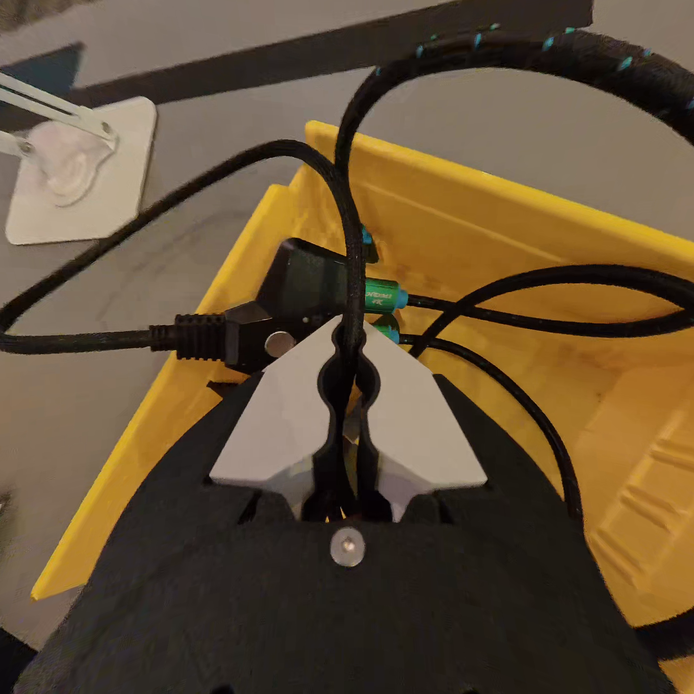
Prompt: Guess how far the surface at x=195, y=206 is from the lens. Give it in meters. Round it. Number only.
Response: 0.29

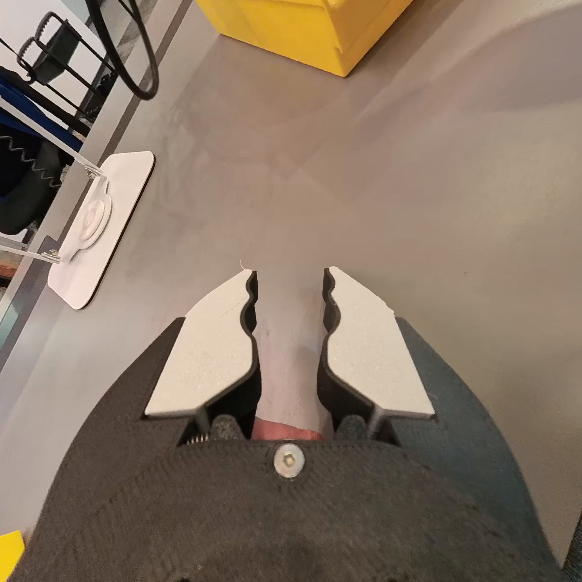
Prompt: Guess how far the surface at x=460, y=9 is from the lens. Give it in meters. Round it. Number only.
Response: 0.16

